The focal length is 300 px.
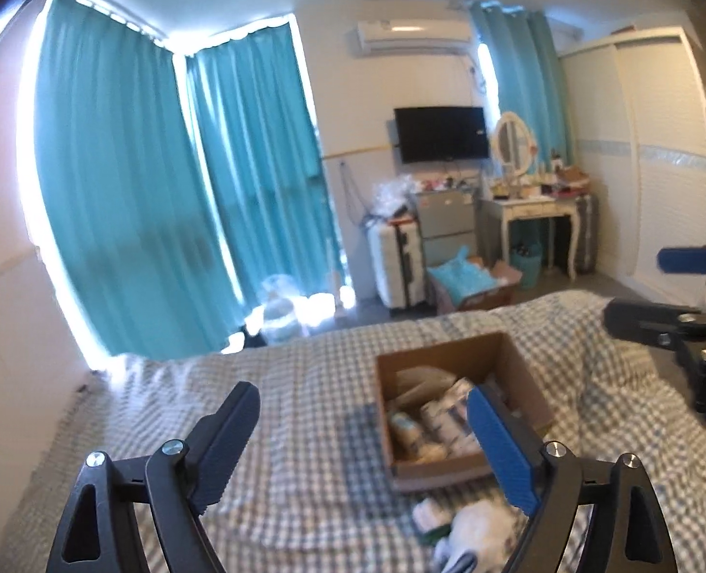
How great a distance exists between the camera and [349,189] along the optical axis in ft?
6.993

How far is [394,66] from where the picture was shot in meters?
1.765

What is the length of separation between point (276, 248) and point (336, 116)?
1.126m

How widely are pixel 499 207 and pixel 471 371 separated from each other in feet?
5.736

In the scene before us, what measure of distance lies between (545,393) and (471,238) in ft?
5.547

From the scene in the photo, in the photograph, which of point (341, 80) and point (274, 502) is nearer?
point (274, 502)

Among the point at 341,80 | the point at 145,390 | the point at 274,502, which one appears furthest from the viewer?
the point at 341,80

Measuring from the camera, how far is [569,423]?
0.342 m

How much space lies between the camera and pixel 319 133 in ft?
6.496

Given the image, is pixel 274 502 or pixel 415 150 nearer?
pixel 274 502

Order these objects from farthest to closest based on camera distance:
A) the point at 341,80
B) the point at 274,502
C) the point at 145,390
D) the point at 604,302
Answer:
1. the point at 341,80
2. the point at 145,390
3. the point at 604,302
4. the point at 274,502

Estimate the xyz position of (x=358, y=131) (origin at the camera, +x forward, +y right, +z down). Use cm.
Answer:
(196.7, 3.2, -113.4)

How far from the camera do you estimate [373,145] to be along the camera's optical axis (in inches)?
79.01

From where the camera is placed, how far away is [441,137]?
6.353 feet

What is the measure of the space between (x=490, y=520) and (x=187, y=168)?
234.0 cm

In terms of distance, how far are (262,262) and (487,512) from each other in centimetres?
233.8

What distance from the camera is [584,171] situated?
74.61 inches

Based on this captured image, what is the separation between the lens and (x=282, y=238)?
7.526 feet

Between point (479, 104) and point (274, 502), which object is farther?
point (479, 104)

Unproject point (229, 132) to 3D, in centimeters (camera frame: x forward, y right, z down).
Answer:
(194.5, -95.1, -120.0)

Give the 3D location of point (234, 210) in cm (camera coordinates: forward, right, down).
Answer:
(216.0, -92.0, -60.3)

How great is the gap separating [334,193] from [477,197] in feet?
3.582

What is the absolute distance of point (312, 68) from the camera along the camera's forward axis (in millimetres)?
1764
